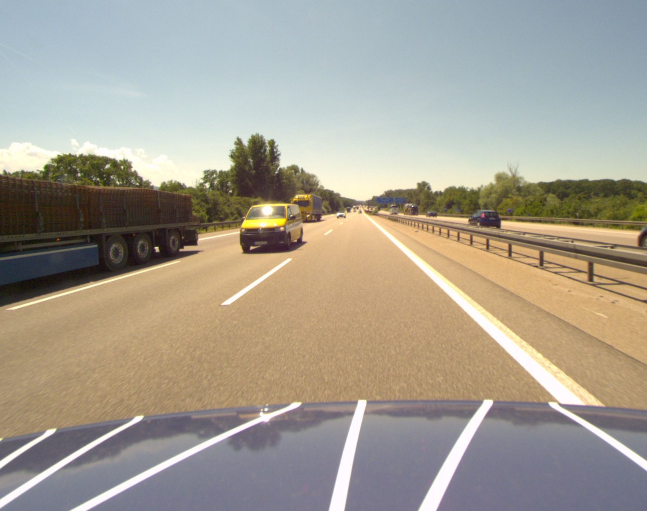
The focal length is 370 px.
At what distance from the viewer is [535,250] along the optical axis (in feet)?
27.8

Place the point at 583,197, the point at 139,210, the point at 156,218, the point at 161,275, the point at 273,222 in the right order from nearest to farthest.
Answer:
the point at 161,275 < the point at 139,210 < the point at 156,218 < the point at 273,222 < the point at 583,197

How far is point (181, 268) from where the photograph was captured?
39.8ft

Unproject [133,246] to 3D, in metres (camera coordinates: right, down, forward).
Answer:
(-5.76, -0.34, 12.31)

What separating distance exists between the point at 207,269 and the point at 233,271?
3.02ft

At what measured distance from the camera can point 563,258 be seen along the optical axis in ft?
23.4

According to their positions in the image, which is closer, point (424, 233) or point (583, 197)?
point (424, 233)

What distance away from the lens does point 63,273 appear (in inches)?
375

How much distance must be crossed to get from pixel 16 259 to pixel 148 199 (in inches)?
201

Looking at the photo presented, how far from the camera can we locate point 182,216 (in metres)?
15.4

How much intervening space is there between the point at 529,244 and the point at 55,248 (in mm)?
11234

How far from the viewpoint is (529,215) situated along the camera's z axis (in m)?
47.6

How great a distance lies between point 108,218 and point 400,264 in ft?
27.3

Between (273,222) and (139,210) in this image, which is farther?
(273,222)

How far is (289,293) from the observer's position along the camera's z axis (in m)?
7.72

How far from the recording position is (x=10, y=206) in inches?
323

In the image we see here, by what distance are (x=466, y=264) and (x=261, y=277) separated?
224 inches

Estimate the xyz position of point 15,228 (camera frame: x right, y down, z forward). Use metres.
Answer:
(-6.22, -0.60, 8.38)

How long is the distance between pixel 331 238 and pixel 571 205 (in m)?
34.5

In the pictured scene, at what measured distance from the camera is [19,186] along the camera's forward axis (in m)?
8.41

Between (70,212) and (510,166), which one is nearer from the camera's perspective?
(70,212)

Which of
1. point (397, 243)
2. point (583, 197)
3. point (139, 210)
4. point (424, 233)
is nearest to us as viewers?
point (139, 210)

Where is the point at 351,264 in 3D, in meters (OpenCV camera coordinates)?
(0.94, 0.24, 11.31)
